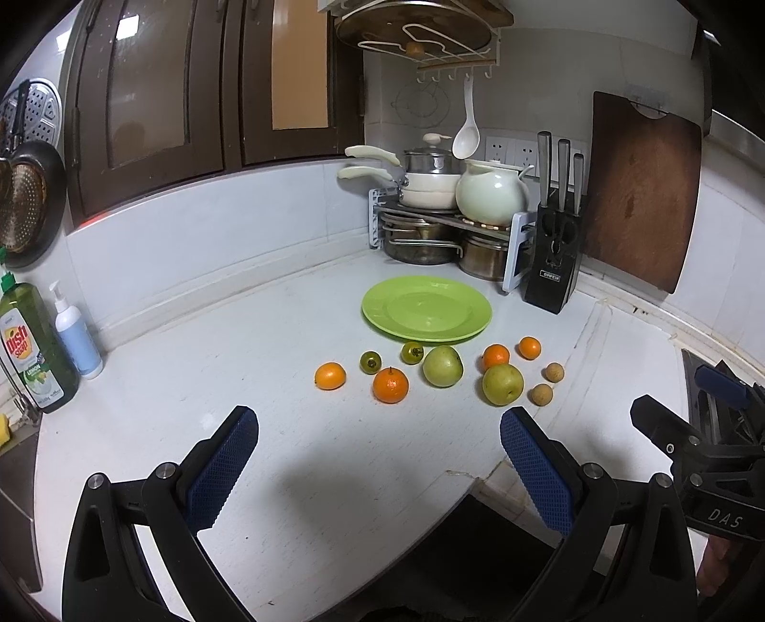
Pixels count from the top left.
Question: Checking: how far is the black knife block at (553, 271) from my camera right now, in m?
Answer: 0.478 meters from the camera.

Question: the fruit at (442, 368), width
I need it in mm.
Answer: 46 millimeters, roughly.

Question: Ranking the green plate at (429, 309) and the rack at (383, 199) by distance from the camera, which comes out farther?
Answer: The rack is deeper.

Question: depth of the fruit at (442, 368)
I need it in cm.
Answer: The fruit at (442, 368) sits about 33.2 centimeters away.

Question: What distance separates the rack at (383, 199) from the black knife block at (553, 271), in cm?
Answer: ~45.9 centimeters

